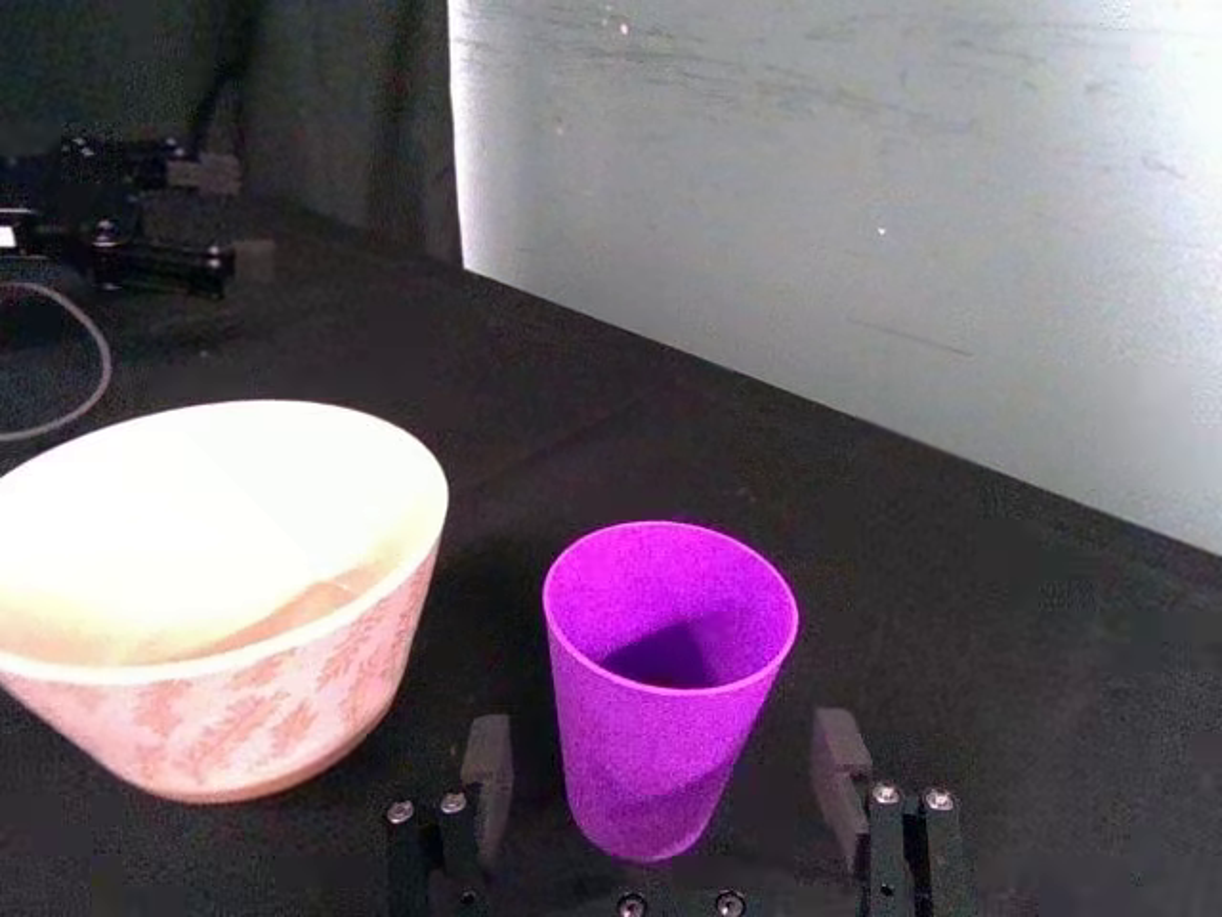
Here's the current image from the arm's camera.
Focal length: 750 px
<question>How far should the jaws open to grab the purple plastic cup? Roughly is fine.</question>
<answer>6 cm</answer>
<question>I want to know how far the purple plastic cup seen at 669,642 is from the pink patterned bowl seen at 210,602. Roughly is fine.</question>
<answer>17 cm</answer>
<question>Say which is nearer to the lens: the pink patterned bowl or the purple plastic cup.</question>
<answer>The purple plastic cup</answer>
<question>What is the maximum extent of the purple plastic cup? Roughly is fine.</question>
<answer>10 cm</answer>
